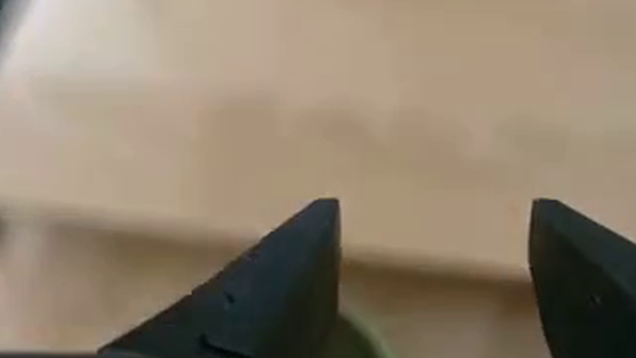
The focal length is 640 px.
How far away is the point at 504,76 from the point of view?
29.9cm

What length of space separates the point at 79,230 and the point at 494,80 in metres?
0.220

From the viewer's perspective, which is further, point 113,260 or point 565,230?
point 113,260

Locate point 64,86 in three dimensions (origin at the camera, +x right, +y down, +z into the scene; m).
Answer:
(-0.120, -0.045, 0.315)

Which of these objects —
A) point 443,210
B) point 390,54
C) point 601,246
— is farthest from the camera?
point 390,54

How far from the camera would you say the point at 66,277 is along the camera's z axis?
1.083ft

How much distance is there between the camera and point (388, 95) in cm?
30.0

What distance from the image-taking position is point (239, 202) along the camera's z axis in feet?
0.942

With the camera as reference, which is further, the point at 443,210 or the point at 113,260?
the point at 113,260

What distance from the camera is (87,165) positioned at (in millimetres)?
300

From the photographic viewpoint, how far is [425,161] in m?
0.287

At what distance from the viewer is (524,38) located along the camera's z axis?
30.6cm

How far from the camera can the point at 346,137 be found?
0.964 ft

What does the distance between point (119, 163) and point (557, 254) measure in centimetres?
24.3

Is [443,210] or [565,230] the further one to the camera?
[443,210]

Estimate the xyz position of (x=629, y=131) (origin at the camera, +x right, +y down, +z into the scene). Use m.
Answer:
(0.145, -0.022, 0.284)

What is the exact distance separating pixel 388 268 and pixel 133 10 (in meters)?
0.181

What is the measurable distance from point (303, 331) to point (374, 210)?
0.672 feet

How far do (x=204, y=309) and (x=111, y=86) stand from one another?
265 mm

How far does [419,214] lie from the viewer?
0.278m

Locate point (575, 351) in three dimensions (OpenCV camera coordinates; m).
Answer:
(0.035, 0.023, 0.086)

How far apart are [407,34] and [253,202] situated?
112mm

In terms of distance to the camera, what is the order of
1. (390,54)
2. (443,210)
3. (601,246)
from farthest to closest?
(390,54) > (443,210) > (601,246)
